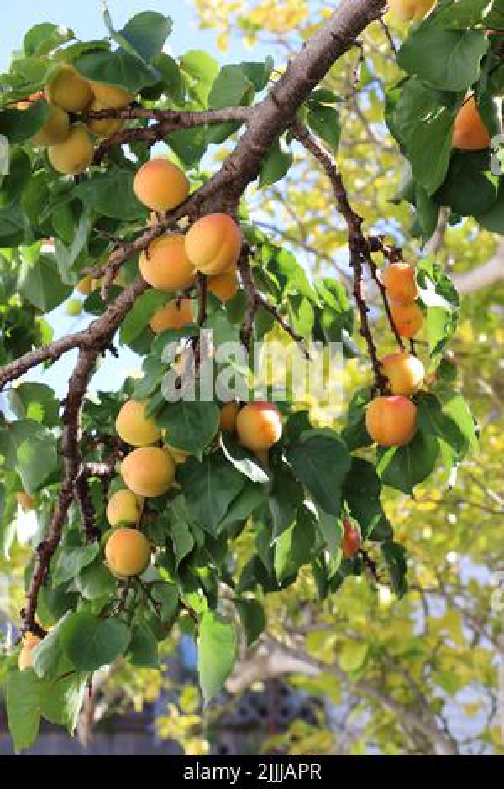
What's the z-distance of the green leaf @ (215, 653) from the camera? Round it.
1.6 m
What's the z-distance of the apricot @ (214, 244) from the camera? Round it.
1.5 m
Quick one: depth of the surface at (429, 415)? Round it.
1.6 m
